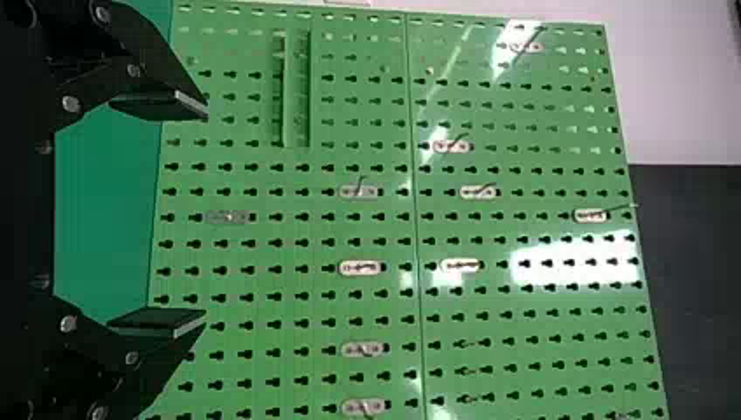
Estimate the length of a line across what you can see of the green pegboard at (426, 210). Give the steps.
True size ≈ 109.5 cm
Edges: (158, 210), (631, 210)
Apparent size = 631 - 158 = 473 px
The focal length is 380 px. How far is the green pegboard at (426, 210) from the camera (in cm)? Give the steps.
Depth = focal length * true size / apparent size = 380 * 109.5 / 473 = 88.0 cm
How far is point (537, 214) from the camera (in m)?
0.887
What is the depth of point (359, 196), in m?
0.842
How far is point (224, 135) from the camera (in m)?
0.832
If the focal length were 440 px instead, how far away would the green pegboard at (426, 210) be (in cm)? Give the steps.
Depth = focal length * true size / apparent size = 440 * 109.5 / 473 = 101.9 cm
